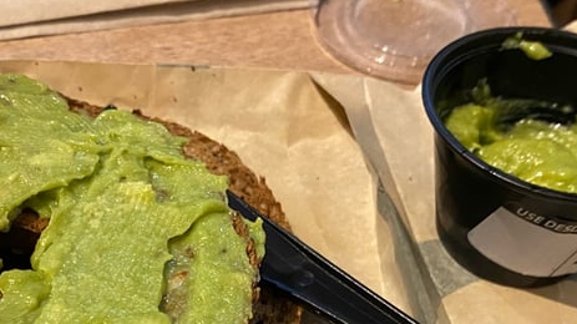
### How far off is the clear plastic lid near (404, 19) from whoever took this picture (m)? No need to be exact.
That's 0.50 m.

